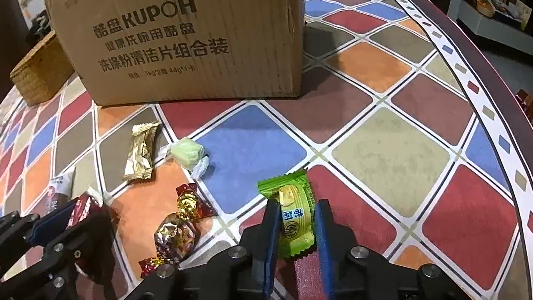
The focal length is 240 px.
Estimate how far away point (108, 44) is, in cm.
14.0
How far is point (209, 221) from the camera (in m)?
0.131
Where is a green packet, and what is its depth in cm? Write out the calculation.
Pixel: (290, 189)
Edges: (281, 175), (303, 251)
Apparent span = sqrt((303 - 281)^2 + (251 - 175)^2) = 79 px
True span ≈ 4.2 cm
Depth = focal length * true span / apparent span = 240 * 4.2 / 79 = 12.8 cm
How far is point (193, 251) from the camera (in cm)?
11.9
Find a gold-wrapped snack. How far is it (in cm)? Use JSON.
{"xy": [138, 168], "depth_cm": 14.7}
